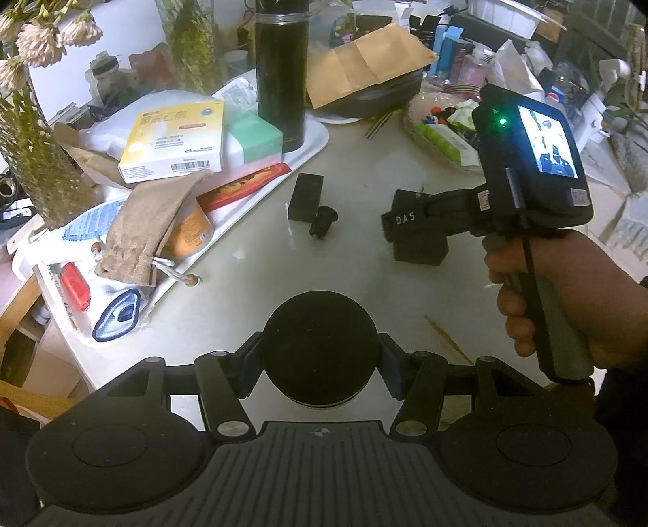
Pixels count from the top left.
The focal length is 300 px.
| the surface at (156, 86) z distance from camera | 51.4 cm |
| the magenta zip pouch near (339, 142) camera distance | Can't see any magenta zip pouch |
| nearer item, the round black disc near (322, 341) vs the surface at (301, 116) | The round black disc near (322, 341) |
